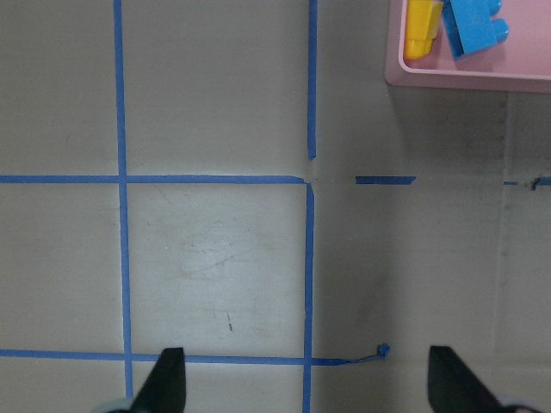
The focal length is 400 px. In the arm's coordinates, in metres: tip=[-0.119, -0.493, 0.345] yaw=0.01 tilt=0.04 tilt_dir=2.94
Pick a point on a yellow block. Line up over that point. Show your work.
Yellow block: at (419, 30)
Where the gripper would land: (299, 226)
Error right in the picture ≈ 0.128 m
Error up in the picture ≈ 0.217 m
Picture right, in the arm's axes = (cos(yaw), sin(yaw)) = (cos(0.01), sin(0.01)) = (1.000, 0.010)
Picture up, in the arm's axes = (-sin(yaw), cos(yaw)) = (-0.010, 1.000)
Move = error right * picture right + error up * picture up = 0.128 * (1.000, 0.010) + 0.217 * (-0.010, 1.000) = (0.126, 0.218) m
New position = tip + move = (-0.119, -0.493) + (0.126, 0.218) = (0.007, -0.275) m
Length of the move = sqrt(0.126^2 + 0.218^2) = 0.252 m
Already lined up (within 0.02 m)? 0.252 >= 0.02, so no
